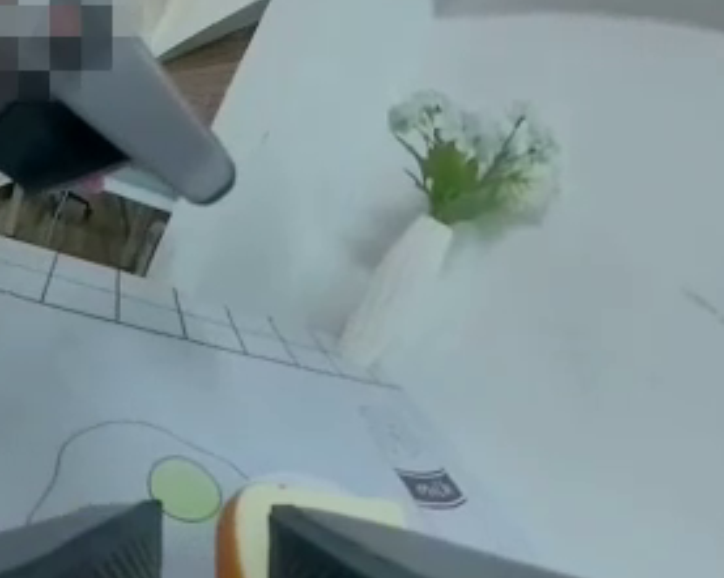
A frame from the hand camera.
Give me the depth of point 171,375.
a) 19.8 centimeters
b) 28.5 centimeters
b
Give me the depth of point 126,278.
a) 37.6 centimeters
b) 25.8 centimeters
a
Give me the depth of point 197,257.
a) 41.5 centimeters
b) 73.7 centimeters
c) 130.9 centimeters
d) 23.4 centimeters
b
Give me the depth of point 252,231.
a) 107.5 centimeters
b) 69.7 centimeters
b
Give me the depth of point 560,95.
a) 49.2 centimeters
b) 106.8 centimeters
a
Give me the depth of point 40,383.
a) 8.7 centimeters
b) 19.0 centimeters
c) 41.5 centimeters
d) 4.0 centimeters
b
